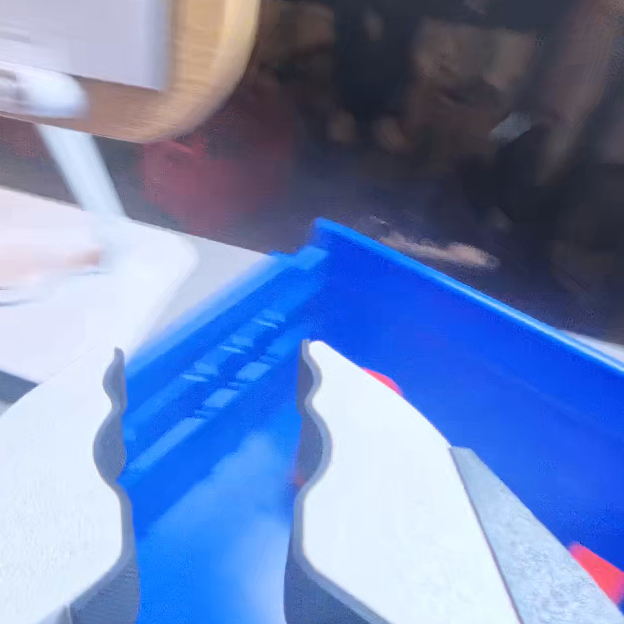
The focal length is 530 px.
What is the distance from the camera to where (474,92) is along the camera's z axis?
104.35 inches

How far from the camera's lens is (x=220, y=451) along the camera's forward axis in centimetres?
25.7

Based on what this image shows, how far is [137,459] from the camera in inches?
7.92

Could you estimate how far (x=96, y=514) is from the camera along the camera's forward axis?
71mm

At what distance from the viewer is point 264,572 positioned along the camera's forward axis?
8.98 inches

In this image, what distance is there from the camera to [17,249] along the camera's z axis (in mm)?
353

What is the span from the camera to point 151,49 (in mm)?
198
